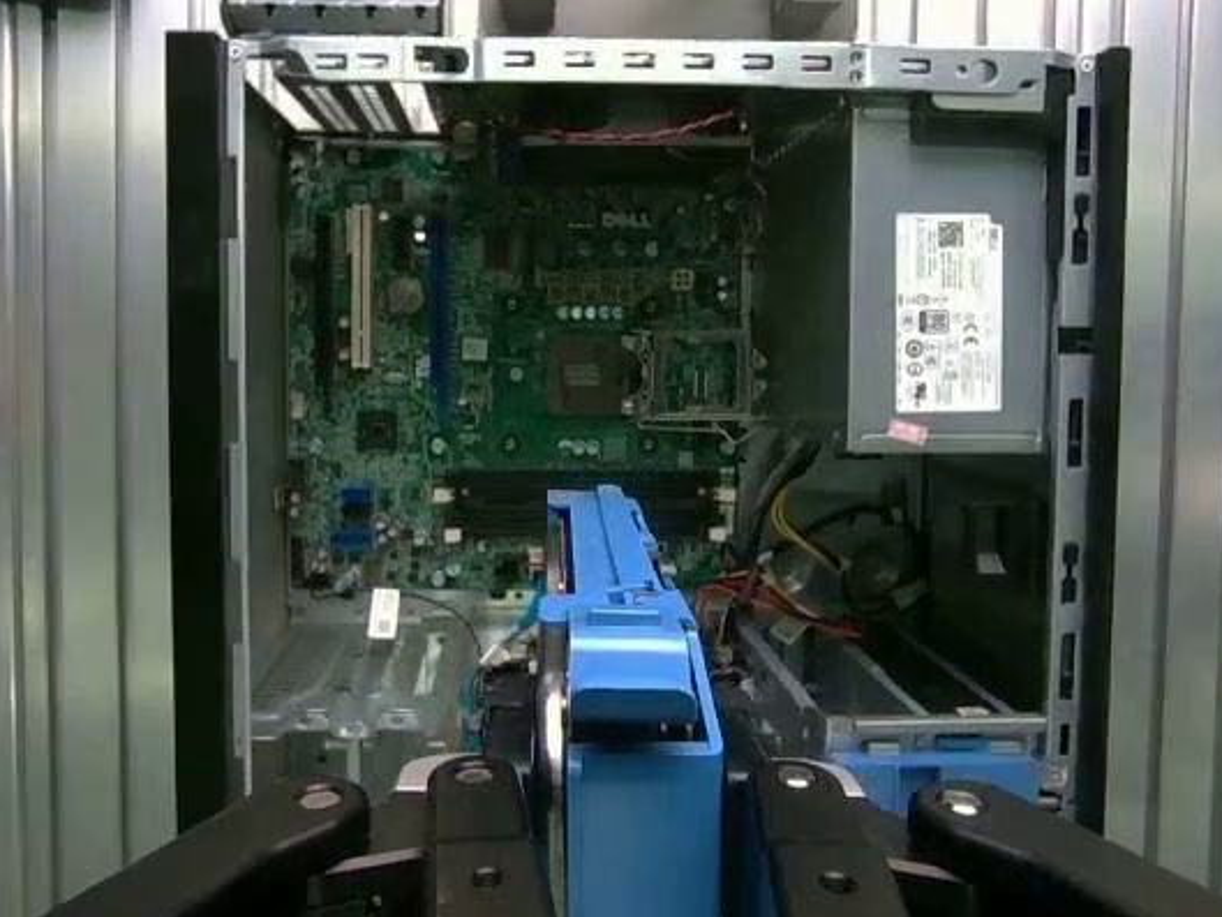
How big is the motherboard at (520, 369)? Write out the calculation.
Physical size ≈ 24.7 cm
Opposite edges: (289, 365), (757, 375)
Size in pixels = sqrt((757 - 289)^2 + (375 - 365)^2) = 468 px
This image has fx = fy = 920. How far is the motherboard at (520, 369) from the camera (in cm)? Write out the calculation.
Depth = focal length * physical size / size in pixels = 920 * 24.7 / 468 = 48.6 cm
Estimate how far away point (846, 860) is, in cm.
9.0
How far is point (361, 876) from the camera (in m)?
0.099
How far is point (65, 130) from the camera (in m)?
0.498
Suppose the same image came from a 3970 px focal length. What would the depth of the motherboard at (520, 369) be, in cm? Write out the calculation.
Depth = focal length * physical size / size in pixels = 3970 * 24.7 / 468 = 209.5 cm
